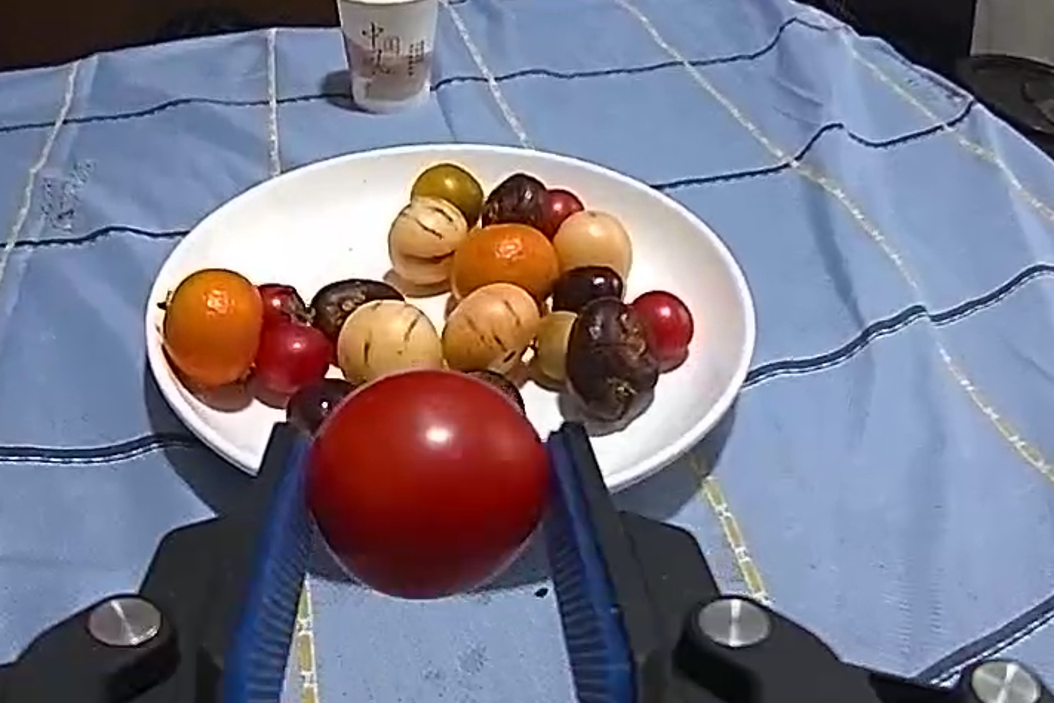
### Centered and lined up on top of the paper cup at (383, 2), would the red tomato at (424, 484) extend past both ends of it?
no

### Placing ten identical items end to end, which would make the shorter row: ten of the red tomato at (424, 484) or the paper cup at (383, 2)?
the red tomato

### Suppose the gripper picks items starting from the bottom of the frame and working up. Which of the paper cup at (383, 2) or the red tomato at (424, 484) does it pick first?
the red tomato

